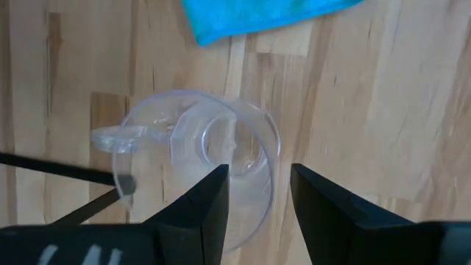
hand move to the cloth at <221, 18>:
left: 2 centimetres, up: 7 centimetres, forward: 9 centimetres
